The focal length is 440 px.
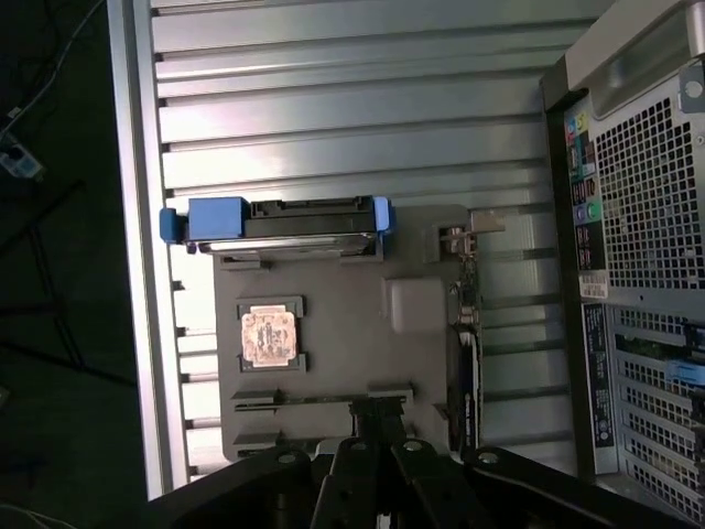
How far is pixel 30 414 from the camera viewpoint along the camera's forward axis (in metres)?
1.21

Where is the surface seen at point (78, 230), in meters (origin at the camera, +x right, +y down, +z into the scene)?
(-0.761, -0.109, 1.200)

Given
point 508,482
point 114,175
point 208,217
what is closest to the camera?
point 508,482

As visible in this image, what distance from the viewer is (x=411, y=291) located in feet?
0.75

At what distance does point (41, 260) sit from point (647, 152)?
1.36 metres

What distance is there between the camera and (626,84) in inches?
10.91

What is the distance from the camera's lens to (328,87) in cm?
37.5

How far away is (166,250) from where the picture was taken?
37.0 cm

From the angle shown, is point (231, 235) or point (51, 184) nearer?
point (231, 235)

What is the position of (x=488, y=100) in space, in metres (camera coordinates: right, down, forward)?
(0.120, -0.147, 0.376)

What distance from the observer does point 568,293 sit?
0.36 meters

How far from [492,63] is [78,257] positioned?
1216mm

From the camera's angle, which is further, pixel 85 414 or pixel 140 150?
pixel 85 414

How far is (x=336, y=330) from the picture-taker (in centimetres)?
36.2

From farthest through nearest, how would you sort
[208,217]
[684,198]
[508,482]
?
[684,198] > [208,217] > [508,482]

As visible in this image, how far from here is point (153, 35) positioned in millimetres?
374

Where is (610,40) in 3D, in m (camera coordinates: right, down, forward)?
(0.162, -0.144, 0.268)

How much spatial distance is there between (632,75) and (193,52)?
0.34 meters

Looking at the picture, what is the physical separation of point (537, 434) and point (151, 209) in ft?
1.26

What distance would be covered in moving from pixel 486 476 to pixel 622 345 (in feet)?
1.00

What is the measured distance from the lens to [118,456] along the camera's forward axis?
3.955 ft

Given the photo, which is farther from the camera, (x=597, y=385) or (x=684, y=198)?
(x=597, y=385)

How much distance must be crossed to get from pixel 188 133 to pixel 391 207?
9.42 inches
